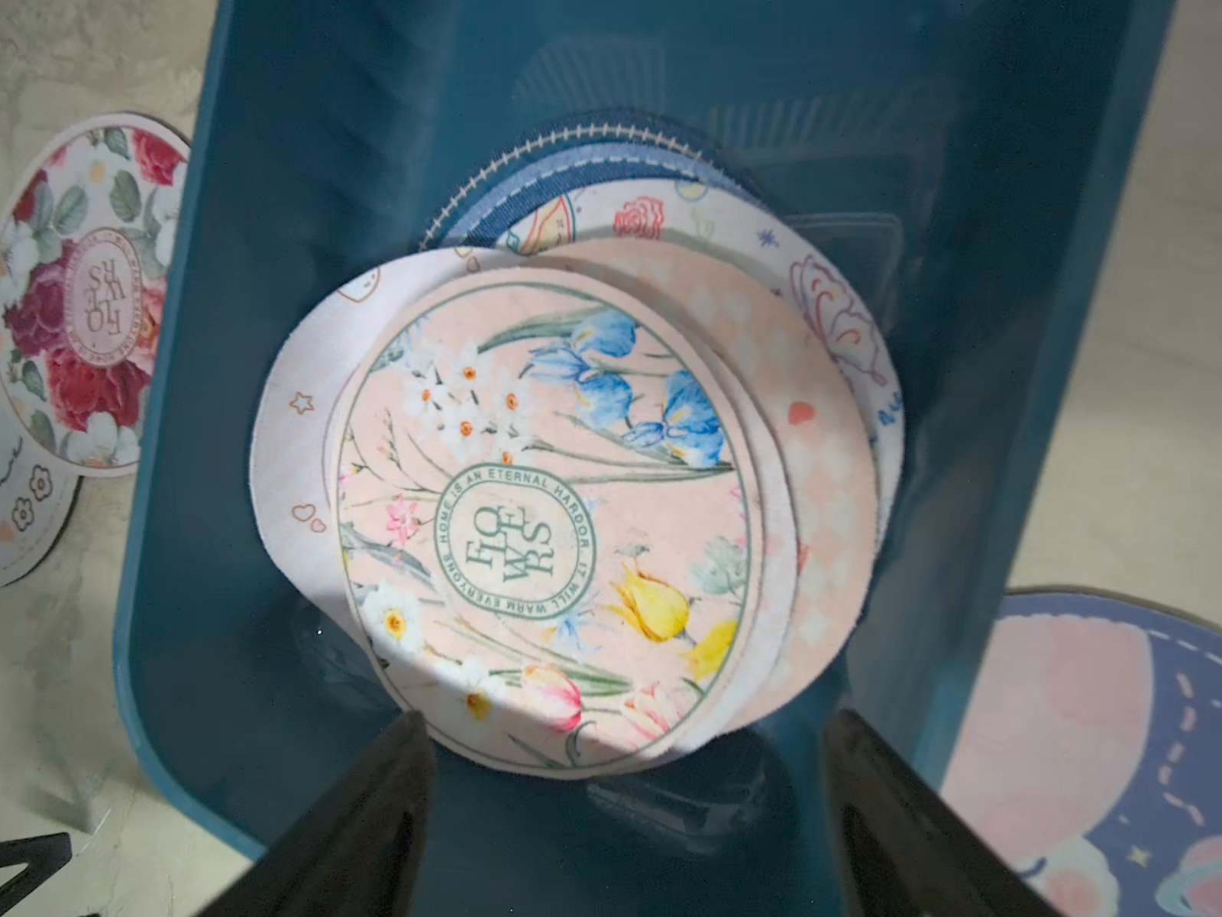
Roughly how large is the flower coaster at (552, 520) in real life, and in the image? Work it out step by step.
Physical size ≈ 18.5 cm
Edge pixels: (514, 269), (587, 775)
Apparent size = √((587 − 514)² + (775 − 269)²) = 511 px
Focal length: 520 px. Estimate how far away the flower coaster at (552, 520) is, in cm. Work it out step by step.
Distance = focal length × physical size / apparent size = 520 × 18.5 / 511 = 18.8 cm
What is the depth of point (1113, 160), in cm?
10.8
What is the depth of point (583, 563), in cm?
19.0
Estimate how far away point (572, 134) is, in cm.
20.8
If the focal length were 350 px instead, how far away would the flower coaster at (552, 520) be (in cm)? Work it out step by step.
Distance = focal length × physical size / apparent size = 350 × 18.5 / 511 = 12.7 cm
